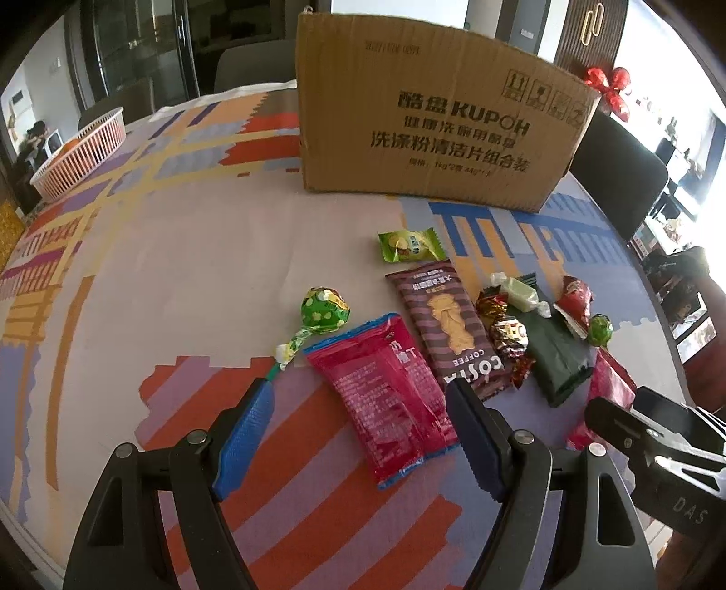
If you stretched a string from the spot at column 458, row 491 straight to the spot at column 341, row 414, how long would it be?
approx 0.074m
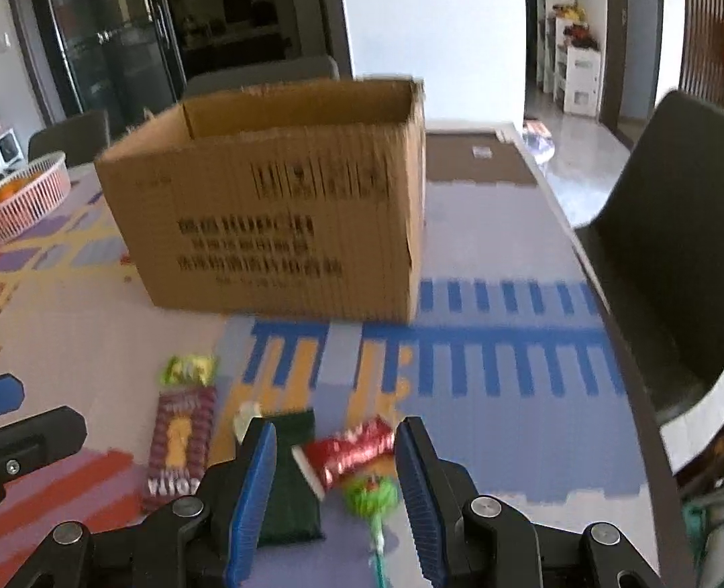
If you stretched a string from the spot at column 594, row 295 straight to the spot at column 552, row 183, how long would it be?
approx 1.982m
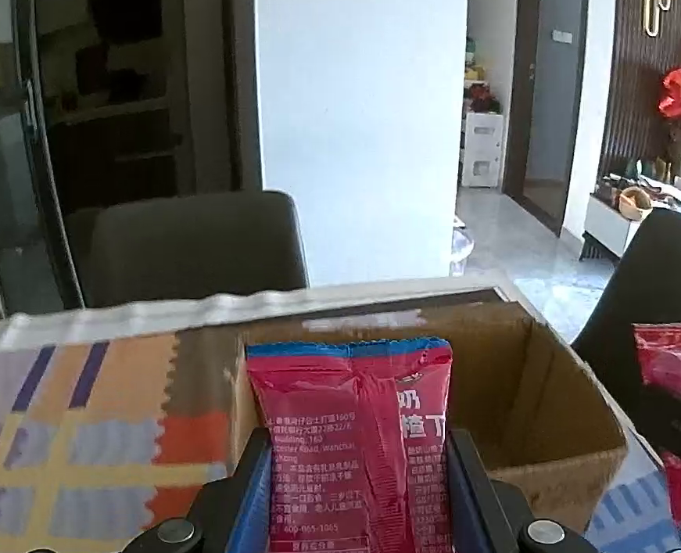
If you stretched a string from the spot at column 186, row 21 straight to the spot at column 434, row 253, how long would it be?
approx 1.115m
